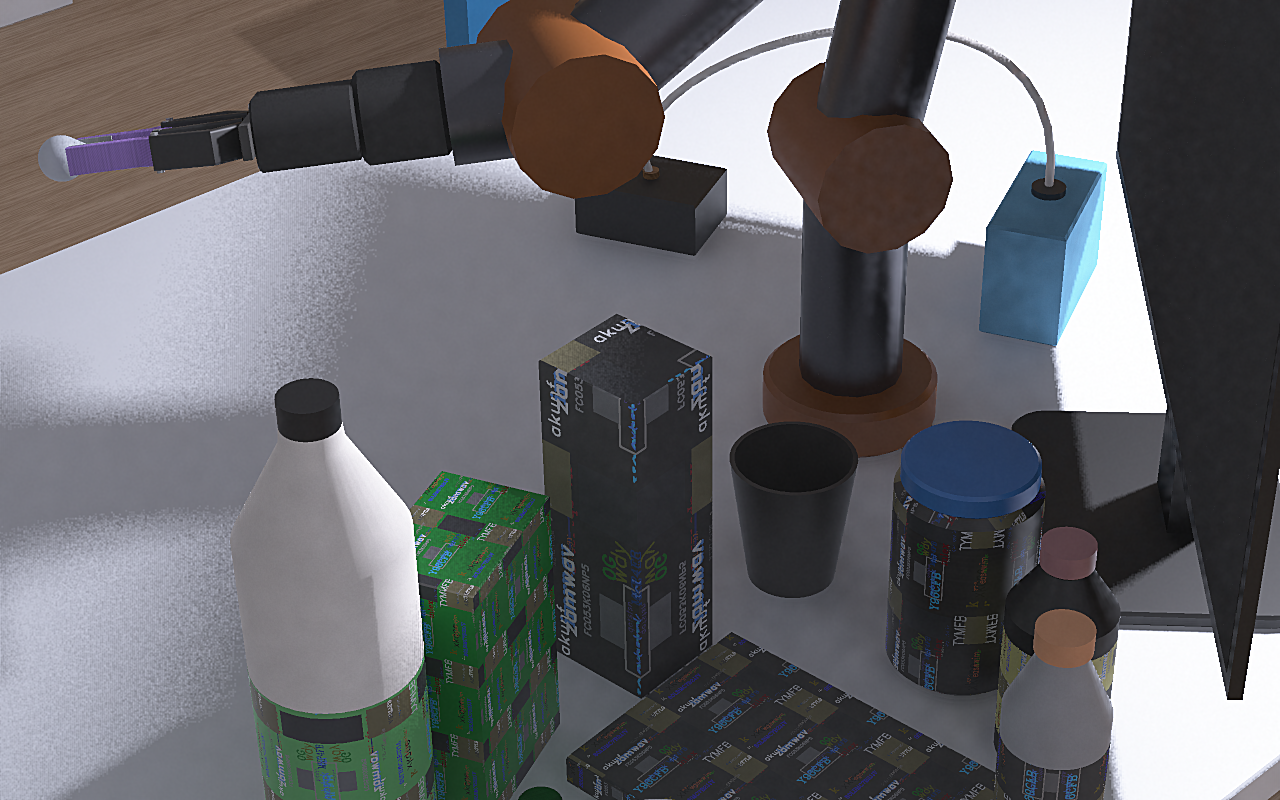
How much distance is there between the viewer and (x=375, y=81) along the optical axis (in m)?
1.38

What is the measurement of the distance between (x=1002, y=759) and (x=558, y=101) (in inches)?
17.18

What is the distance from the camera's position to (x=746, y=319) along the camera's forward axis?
5.771 ft

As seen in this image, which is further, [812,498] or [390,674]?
[812,498]

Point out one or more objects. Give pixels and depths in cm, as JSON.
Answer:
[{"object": "monitor", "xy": [1202, 334], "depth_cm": 134.3}, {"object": "bottle", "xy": [331, 616], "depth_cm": 113.8}]

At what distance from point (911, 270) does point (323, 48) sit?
79.35 inches

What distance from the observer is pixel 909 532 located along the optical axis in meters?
1.36

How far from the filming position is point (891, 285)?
157.1 cm

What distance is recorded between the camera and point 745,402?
166.9 centimetres

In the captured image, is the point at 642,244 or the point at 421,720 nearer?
the point at 421,720

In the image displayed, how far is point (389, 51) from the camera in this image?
3646 mm

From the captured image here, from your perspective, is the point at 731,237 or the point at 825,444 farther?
the point at 731,237

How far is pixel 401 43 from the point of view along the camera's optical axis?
144.44 inches

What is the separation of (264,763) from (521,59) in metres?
0.42

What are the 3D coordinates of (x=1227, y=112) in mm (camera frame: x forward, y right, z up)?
(1281, 312, 153)

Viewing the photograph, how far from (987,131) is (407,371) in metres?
0.57

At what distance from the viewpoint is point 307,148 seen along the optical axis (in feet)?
4.48

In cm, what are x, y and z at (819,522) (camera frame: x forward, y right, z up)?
(144.9, 10.8, -7.4)
